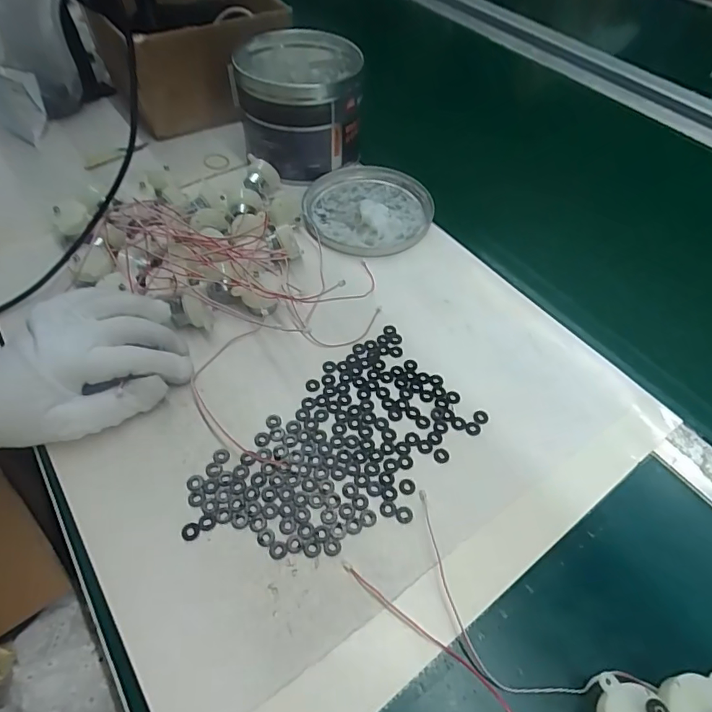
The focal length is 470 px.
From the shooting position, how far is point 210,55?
20.39 inches

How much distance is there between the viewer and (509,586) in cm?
28.0

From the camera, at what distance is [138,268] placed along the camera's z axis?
39.3cm

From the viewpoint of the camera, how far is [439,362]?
1.233 ft

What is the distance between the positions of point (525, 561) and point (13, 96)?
669mm

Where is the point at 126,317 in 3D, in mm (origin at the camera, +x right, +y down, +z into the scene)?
(-164, -28, 338)

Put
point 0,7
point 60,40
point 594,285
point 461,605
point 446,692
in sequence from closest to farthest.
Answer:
point 446,692 → point 461,605 → point 0,7 → point 60,40 → point 594,285

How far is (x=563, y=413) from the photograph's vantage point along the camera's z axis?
35.0 centimetres

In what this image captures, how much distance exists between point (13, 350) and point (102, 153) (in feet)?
0.99

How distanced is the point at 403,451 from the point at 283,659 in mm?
141

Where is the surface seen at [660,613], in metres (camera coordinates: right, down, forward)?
(0.176, 0.149, 0.274)

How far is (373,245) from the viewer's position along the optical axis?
445 mm

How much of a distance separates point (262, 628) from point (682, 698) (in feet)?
0.70

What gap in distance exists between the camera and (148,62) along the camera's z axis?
0.49 meters

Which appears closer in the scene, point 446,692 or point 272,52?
point 446,692

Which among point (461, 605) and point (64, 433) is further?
point (64, 433)

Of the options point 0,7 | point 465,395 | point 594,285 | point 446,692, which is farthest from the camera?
point 594,285

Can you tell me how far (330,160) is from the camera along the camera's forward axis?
1.603ft

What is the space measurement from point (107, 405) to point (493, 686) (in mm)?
284

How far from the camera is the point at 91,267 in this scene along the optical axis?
38.6 centimetres

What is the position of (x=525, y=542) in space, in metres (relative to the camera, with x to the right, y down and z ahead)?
(0.105, 0.116, 0.295)

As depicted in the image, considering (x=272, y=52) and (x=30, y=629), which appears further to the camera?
(x=272, y=52)

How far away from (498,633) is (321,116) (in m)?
0.45
